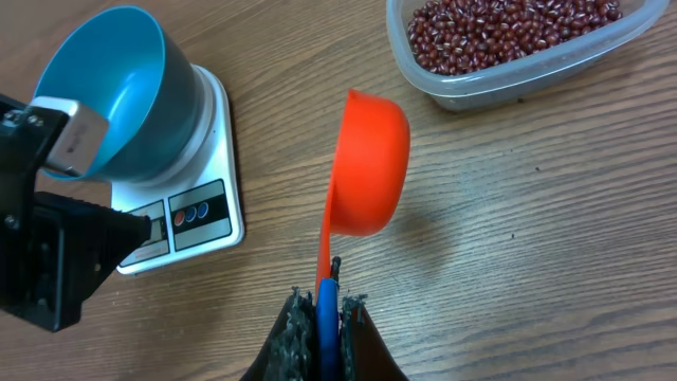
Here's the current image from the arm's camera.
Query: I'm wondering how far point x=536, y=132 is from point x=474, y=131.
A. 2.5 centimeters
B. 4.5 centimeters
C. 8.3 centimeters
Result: B.
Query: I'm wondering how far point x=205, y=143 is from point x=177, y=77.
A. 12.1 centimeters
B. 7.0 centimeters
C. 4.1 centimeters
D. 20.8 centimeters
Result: B.
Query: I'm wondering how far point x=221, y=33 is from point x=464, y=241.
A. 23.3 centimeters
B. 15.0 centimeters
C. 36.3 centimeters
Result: C.
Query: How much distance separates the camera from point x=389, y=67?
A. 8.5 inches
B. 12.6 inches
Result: B.
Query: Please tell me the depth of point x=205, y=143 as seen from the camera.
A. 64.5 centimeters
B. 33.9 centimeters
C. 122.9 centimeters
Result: B.
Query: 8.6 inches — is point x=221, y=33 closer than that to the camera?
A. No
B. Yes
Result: A.
